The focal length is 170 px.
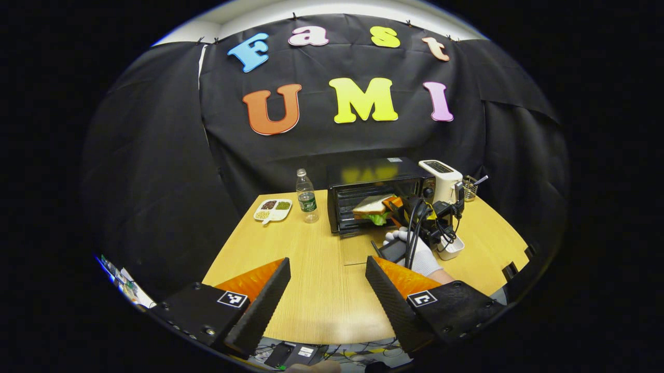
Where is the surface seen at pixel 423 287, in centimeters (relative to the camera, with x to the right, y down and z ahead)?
(6.3, 7.5, 8.1)

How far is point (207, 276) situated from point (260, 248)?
0.219 metres

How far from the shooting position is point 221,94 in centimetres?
58.4

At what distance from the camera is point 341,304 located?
0.919ft

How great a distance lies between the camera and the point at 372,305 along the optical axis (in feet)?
0.870

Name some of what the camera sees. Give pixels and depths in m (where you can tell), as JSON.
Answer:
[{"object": "black electric oven", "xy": [382, 189]}, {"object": "water bottle", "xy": [307, 195]}, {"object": "wooden table", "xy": [322, 290], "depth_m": 0.321}, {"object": "wire basket", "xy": [469, 187]}, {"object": "divided dish", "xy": [272, 210], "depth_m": 0.639}, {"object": "white toaster", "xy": [441, 178], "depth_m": 0.473}]

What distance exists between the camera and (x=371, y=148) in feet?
2.582

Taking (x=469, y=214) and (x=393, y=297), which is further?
(x=469, y=214)

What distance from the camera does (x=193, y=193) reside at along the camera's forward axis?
2.004ft

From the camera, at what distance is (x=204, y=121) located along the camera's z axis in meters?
0.621

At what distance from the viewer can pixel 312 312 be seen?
262 mm

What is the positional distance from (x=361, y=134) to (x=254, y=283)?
2.631 ft

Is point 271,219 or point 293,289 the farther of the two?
point 271,219

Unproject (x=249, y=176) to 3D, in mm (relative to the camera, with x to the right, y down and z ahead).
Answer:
(-446, -92, 834)

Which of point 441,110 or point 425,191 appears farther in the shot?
point 441,110

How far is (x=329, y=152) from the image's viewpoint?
2.607 feet

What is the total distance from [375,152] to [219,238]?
1014 mm

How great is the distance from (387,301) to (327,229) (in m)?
0.453
